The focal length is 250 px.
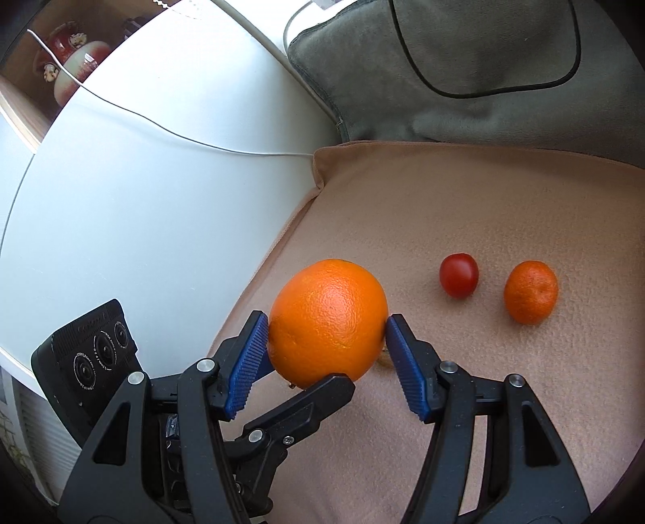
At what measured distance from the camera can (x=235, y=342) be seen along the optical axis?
0.092m

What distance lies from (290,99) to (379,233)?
0.237 metres

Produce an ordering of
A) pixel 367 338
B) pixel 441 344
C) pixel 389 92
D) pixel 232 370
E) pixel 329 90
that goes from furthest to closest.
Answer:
pixel 329 90
pixel 389 92
pixel 441 344
pixel 367 338
pixel 232 370

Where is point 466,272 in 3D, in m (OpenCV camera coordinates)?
(0.100, 0.013, 0.154)

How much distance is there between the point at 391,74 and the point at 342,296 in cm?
27.4

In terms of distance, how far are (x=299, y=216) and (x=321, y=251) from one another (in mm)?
94

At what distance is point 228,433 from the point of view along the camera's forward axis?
216mm

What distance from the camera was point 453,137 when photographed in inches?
9.60

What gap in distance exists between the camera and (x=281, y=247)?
0.357m

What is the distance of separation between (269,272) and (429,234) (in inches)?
8.58

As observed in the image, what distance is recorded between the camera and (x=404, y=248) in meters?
0.225

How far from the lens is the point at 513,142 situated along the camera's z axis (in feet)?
0.611

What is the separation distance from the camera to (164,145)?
8.97 inches

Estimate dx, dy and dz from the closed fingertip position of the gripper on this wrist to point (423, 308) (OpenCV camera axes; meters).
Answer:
(0.078, 0.006, 0.054)

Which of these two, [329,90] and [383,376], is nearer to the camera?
[383,376]

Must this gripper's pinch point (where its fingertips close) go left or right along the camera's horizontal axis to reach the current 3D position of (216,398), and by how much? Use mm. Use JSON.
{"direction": "left", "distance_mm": 35}

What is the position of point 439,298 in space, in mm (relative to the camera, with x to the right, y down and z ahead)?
(91, 34, 179)

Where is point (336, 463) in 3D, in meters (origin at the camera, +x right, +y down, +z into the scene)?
(0.009, 0.162, 0.142)

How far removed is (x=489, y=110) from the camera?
17.9 centimetres

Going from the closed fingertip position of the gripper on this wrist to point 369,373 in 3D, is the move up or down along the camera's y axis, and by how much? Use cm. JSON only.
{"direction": "down", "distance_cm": 5.7}

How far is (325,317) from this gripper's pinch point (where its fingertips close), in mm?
23

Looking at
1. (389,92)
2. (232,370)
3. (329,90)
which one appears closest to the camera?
(232,370)

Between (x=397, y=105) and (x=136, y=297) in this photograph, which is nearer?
(x=136, y=297)

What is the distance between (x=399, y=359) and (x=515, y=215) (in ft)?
0.549

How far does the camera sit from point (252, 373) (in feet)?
0.295

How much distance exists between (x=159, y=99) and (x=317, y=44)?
213 millimetres

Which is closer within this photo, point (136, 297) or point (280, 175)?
point (136, 297)
